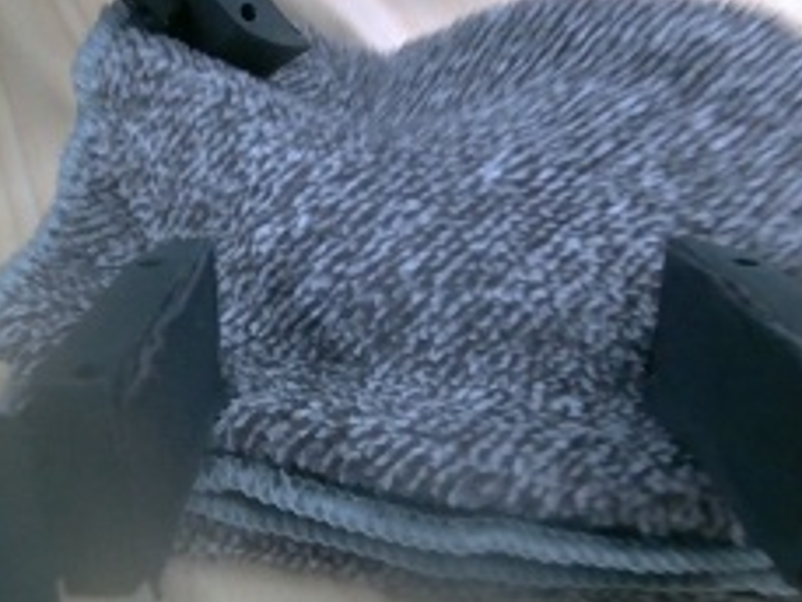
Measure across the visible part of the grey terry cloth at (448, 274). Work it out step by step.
True size: about 8.8 cm
Endpoints: (448, 29), (448, 579)
Size in pixels = 579 - 29 = 550 px
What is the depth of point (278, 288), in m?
0.10
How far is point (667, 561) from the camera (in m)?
0.09
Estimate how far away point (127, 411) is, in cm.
6.7
